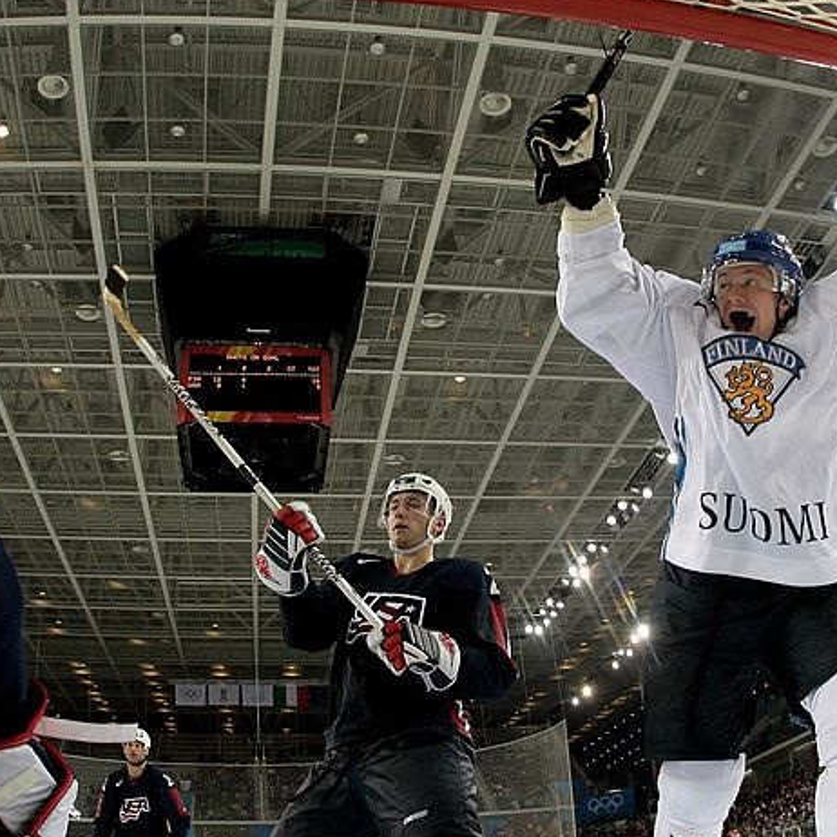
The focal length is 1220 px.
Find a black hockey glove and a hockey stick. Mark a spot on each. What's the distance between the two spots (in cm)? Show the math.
Black hockey glove: pixel (569, 151), depth ≈ 331.3 cm
Hockey stick: pixel (223, 444), depth ≈ 360.7 cm
Difference in the image plane ≈ 123.2 cm
Depth difference = 360.7 - 331.3 = 29.4 cm
Distance = √(difference in the image plane² + depth difference²) = √(123.2² + 29.4²) = 126.7 cm
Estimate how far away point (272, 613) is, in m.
3.784
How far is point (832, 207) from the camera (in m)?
3.435
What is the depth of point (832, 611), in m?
3.053
